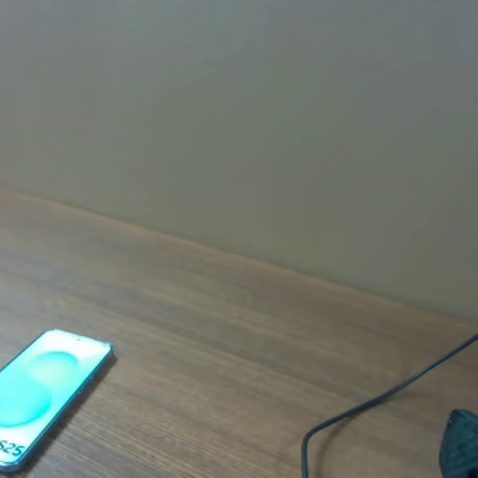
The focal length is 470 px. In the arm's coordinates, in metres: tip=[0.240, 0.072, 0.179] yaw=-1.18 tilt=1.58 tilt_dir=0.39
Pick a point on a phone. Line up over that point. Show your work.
Phone: at (25, 397)
Where the gripper would land: below the picture
Gap right in the picture ≈ -0.119 m
Gap up in the picture ≈ 0.206 m
Picture right, in the arm's axes = (cos(yaw), sin(yaw)) = (cos(-1.18), sin(-1.18)) = (0.381, -0.925)
Picture up, in the arm's axes = (-sin(yaw), cos(yaw)) = (0.925, 0.381)
Move = gap right × picture right + gap up × picture up = -0.119 × (0.381, -0.925) + 0.206 × (0.925, 0.381) = (0.145, 0.189) m
Target = tip + move = (0.240, 0.072) + (0.145, 0.189) = (0.385, 0.261) m
Length of the move = √(0.145² + 0.189²) = 0.238 m
Lined up to begin with (within 0.02 m)? 0.238 ≥ 0.02, so no
